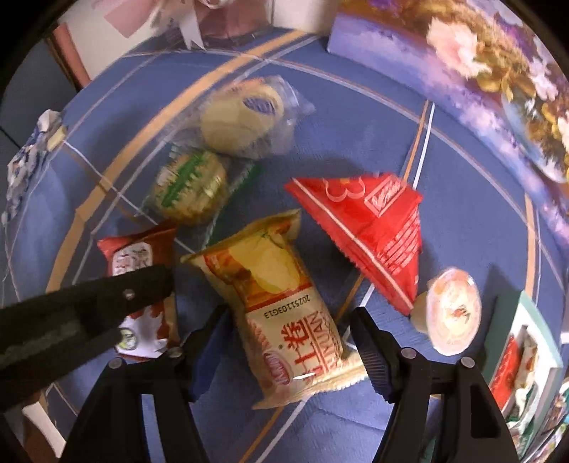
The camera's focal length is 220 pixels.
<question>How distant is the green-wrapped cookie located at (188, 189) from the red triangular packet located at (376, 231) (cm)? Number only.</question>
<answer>10.4</answer>
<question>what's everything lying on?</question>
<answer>a dark blue cloth with stripes and a floral border</answer>
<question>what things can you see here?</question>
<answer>there are several wrapped snacks, a small clear cup-like item, part of a green-rimmed container with more packets in it, and black gripper fingers, all over a patterned cloth.</answer>
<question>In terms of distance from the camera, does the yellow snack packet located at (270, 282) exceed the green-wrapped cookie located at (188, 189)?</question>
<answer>No</answer>
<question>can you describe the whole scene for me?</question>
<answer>a handful of wrapped snacks in gold, red, green and clear packaging are spread out on a dark blue striped cloth with flowers along one edge. black gripper fingers reach in from the left and the bottom, around the gold and red packet in the middle. a green-rimmed container holding more packets is partly visible at the lower right.</answer>
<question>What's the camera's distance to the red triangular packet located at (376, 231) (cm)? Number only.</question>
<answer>8.3</answer>
